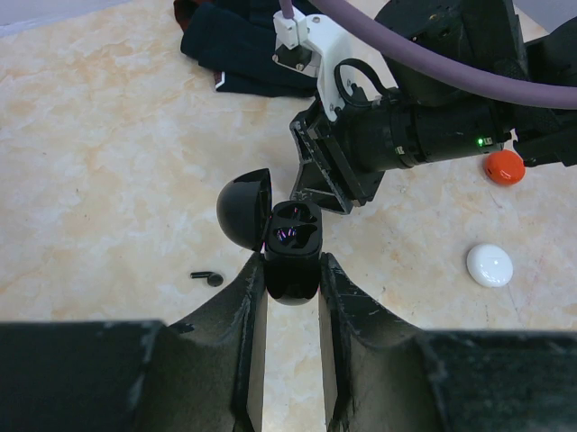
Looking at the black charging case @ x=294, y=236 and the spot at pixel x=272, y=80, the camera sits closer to the black charging case @ x=294, y=236.
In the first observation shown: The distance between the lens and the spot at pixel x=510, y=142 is 480 mm.
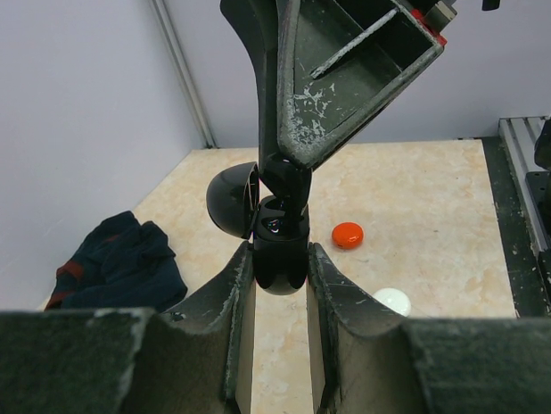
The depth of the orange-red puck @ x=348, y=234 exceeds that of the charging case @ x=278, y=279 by 409 mm.
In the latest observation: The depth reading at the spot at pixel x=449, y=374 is 31 mm.
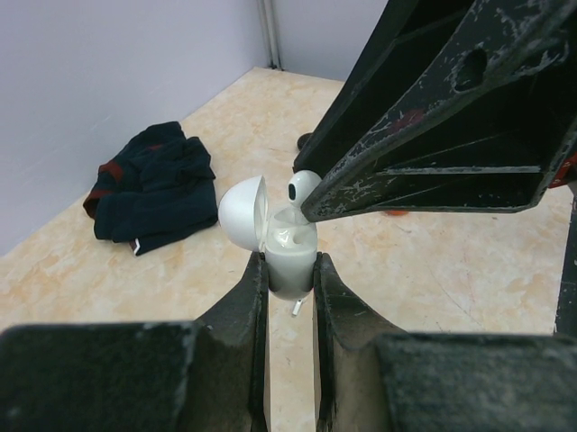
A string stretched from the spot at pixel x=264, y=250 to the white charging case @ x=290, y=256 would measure 12 mm.
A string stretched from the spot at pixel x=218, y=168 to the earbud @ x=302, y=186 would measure 511 mm.
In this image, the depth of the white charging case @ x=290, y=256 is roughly 127 mm.
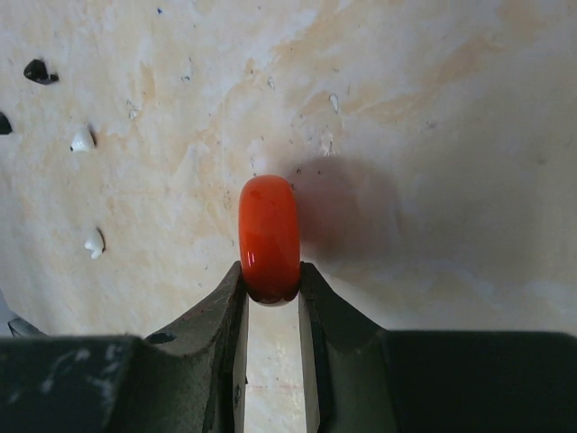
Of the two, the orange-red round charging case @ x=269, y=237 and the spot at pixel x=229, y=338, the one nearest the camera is the spot at pixel x=229, y=338.
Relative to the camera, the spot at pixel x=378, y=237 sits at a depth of 131 mm.
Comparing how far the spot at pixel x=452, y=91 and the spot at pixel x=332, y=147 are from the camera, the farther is the spot at pixel x=332, y=147.
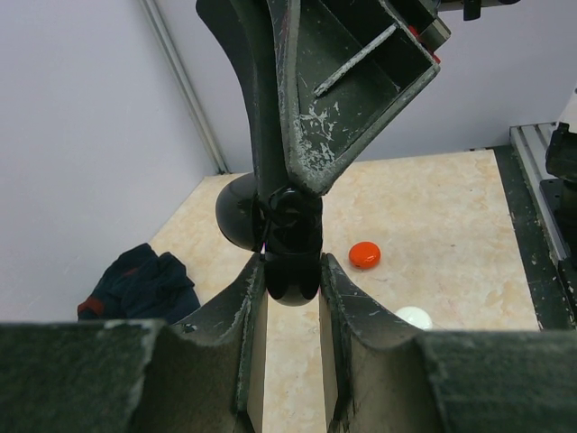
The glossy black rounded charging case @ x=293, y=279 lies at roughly 124 mm from the camera.
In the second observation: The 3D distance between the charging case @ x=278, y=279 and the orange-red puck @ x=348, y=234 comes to 424 mm.
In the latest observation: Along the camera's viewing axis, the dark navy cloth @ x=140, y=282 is 568 mm out.
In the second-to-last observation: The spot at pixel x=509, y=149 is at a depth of 97 mm.
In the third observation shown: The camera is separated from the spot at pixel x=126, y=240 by 502 mm.
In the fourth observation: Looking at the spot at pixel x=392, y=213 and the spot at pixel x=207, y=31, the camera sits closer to the spot at pixel x=392, y=213.
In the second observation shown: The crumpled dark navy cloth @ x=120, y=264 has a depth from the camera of 548 mm.
